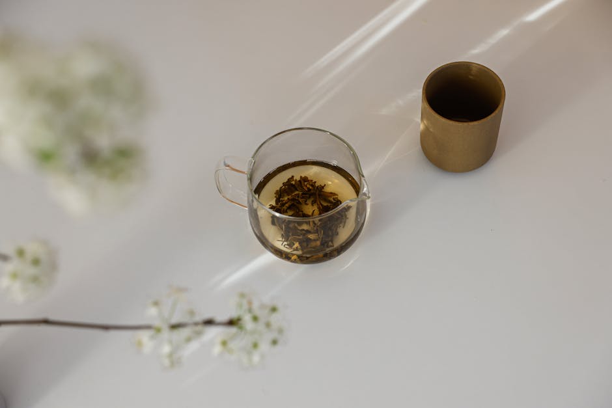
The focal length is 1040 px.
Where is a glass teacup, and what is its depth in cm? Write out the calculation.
Pixel: (301, 194)
Endpoints: (228, 156), (362, 228)
Apparent span = √((362 − 228)² + (228 − 156)²) = 152 px
Real span ≈ 11.8 cm
Distance = focal length × real span / apparent span = 1040 × 11.8 / 152 = 80.7 cm
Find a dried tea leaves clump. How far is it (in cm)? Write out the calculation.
Pixel: (306, 207)
Endpoints: (288, 178), (324, 247)
Apparent span = √((324 − 288)² + (247 − 178)²) = 78 px
Real span ≈ 6.0 cm
Distance = focal length × real span / apparent span = 1040 × 6.0 / 78 = 80.0 cm
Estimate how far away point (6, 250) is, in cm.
73.0
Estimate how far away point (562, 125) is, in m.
0.857
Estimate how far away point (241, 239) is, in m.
0.829
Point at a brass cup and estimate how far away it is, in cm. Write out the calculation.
Pixel: (461, 116)
Endpoints: (453, 170), (469, 62)
Apparent span = √((469 − 453)² + (170 − 62)²) = 109 px
Real span ≈ 8.6 cm
Distance = focal length × real span / apparent span = 1040 × 8.6 / 109 = 82.1 cm
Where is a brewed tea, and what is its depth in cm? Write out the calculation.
Pixel: (309, 204)
Endpoints: (253, 191), (361, 222)
Apparent span = √((361 − 253)² + (222 − 191)²) = 112 px
Real span ≈ 8.7 cm
Distance = focal length × real span / apparent span = 1040 × 8.7 / 112 = 80.8 cm
